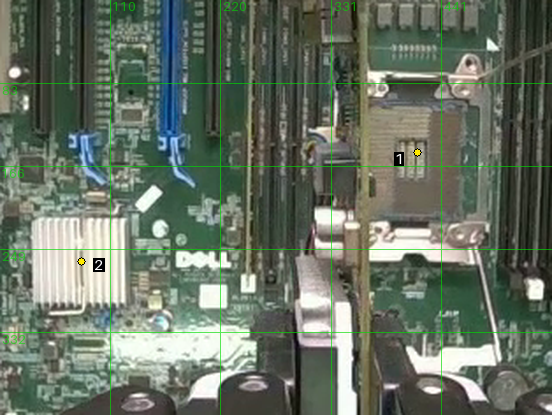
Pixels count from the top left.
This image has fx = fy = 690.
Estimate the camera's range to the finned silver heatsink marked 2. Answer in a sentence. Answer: I'd estimate 32.6 centimeters.
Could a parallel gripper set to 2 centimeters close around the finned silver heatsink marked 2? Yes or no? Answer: No.
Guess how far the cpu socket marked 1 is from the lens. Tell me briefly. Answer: Estimated at 33.5 centimeters.
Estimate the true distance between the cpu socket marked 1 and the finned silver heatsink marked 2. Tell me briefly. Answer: Roughly 16.8 centimeters.
